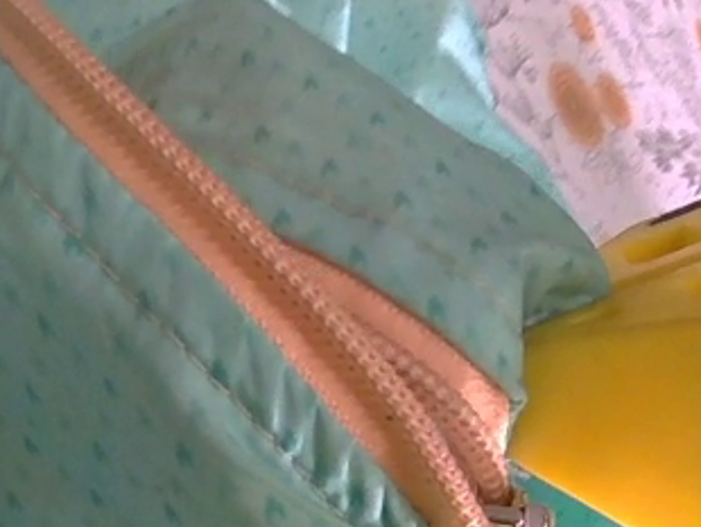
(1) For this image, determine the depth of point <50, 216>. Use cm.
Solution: Approximately 8.6 centimetres
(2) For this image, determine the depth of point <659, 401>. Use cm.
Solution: Approximately 9.5 centimetres
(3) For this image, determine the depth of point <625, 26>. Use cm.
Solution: Approximately 45.2 centimetres
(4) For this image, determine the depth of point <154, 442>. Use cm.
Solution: Approximately 8.6 centimetres
